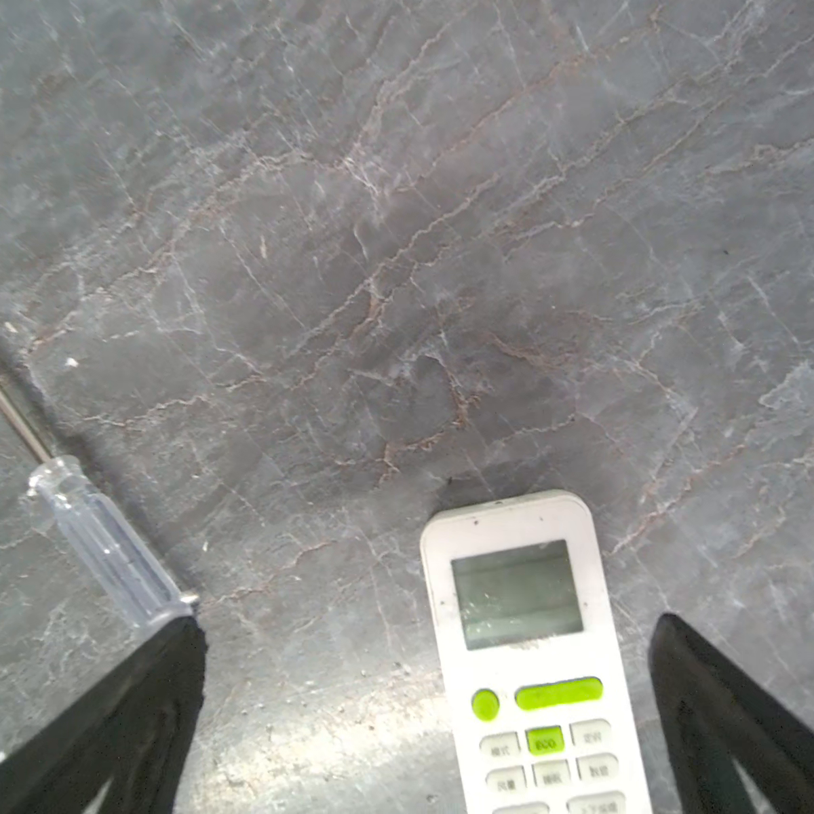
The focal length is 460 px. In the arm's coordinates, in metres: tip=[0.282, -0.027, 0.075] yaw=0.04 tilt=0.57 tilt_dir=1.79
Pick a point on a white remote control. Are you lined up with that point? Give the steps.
White remote control: at (549, 753)
Spot straight below the gripper: (439, 575)
Error right in the picture ≈ 0.033 m
Error up in the picture ≈ -0.048 m
Picture right, in the arm's axes = (cos(yaw), sin(yaw)) = (cos(0.04), sin(0.04)) = (0.999, 0.040)
Picture up, in the arm's axes = (-sin(yaw), cos(yaw)) = (-0.040, 0.999)
Move = error right × picture right + error up × picture up = 0.033 × (0.999, 0.040) + (-0.048) × (-0.040, 0.999) = (0.035, -0.047) m
Goal = tip + move = (0.282, -0.027) + (0.035, -0.047) = (0.317, -0.074) m
Distance to move = √(0.035² + (-0.047)²) = 0.059 m
Lined up (within 0.02 m)? 0.059 ≥ 0.02, so no
